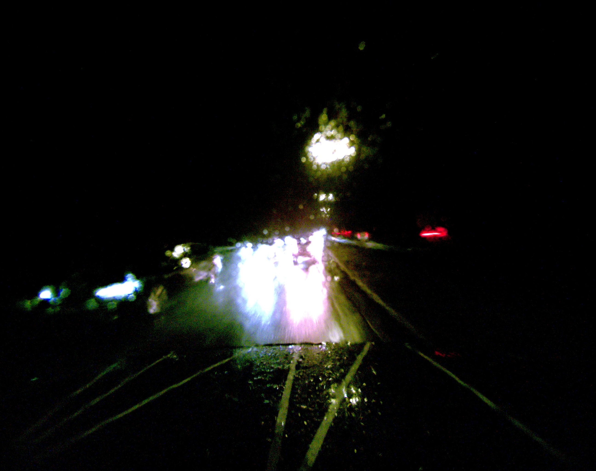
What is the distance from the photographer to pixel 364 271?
814 cm

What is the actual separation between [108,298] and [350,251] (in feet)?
43.6

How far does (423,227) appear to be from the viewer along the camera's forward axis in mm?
27616

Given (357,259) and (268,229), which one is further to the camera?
(268,229)

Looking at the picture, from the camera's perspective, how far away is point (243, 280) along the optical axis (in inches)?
314

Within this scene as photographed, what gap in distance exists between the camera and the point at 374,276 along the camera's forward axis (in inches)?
280

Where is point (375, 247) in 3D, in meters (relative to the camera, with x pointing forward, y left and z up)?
(11.36, -4.13, -0.50)

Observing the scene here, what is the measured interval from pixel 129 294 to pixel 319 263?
8.90 m

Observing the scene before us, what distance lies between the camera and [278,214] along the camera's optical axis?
72.5 m

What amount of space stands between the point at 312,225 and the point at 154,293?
380 inches

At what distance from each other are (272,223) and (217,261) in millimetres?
55437

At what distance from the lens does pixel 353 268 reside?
9028 mm

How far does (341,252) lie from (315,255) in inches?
119

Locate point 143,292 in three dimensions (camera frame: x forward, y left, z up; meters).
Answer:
(4.10, 3.05, -1.08)

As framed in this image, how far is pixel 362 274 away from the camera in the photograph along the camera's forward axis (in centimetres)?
787

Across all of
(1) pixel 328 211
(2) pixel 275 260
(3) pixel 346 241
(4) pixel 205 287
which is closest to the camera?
(4) pixel 205 287

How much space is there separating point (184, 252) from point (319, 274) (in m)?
4.88

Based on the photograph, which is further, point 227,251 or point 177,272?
point 227,251

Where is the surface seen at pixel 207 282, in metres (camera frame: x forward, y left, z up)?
(6.78, 2.98, -1.44)

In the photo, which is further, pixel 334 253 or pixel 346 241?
pixel 346 241

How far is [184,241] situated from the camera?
24.7 metres

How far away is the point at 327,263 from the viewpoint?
11.7 meters

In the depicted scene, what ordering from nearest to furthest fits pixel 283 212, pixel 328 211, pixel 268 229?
pixel 328 211 → pixel 268 229 → pixel 283 212
